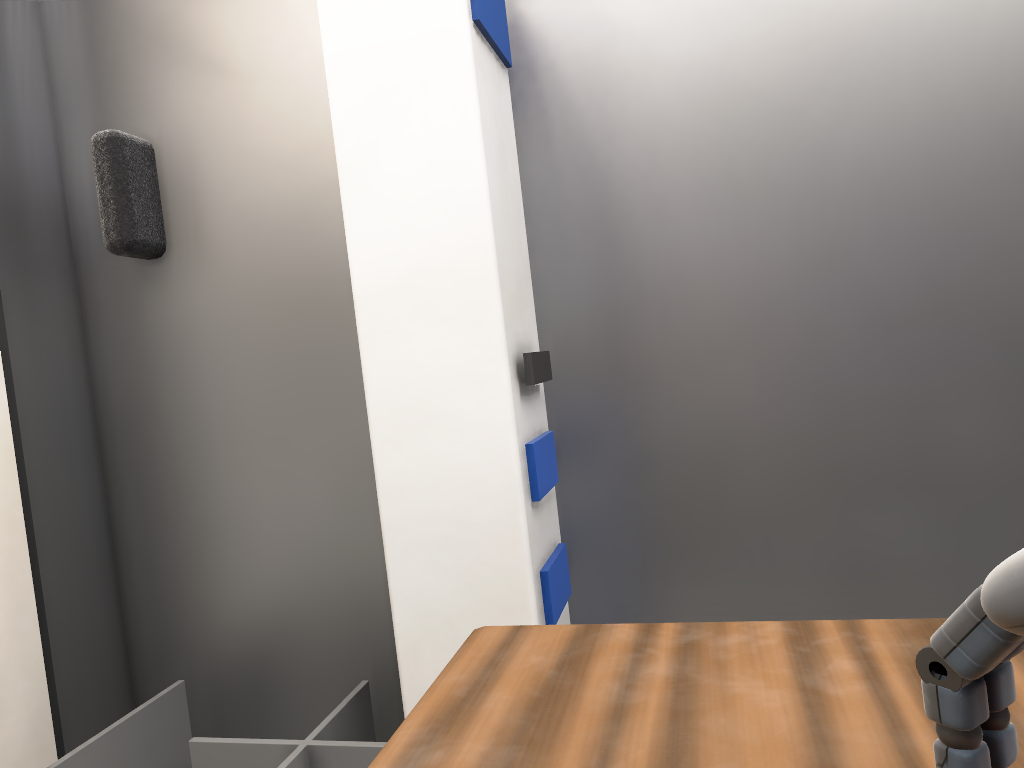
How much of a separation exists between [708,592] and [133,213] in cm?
137.2

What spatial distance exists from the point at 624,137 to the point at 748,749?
114.1 cm

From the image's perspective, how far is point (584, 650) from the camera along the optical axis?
21.53 inches

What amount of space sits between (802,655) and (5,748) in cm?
145.5

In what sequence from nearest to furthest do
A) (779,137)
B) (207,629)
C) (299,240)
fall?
(779,137), (299,240), (207,629)

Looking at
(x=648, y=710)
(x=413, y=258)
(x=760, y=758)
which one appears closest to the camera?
(x=760, y=758)

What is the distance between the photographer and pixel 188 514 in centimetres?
161.6

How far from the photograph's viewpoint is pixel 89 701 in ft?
5.152

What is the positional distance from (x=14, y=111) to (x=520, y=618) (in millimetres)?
1484

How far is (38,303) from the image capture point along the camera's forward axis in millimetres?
1549

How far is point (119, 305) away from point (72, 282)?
0.125 m

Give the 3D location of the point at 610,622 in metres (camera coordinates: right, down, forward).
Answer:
(0.189, 0.457, 1.393)

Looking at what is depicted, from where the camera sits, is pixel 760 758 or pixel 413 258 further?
pixel 413 258

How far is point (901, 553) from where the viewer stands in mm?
1257

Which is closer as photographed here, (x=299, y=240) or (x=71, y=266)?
(x=299, y=240)

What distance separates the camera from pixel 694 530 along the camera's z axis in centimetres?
134.2

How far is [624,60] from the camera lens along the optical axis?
132.0 centimetres

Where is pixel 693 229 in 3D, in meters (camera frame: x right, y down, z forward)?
(0.327, -0.278, 1.309)

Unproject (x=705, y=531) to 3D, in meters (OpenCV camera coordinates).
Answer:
(0.356, 0.272, 1.337)

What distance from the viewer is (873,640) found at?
0.508 metres

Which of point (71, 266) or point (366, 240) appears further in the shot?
point (71, 266)

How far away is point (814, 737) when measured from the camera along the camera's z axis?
1.303ft

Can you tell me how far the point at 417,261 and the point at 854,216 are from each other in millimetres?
749
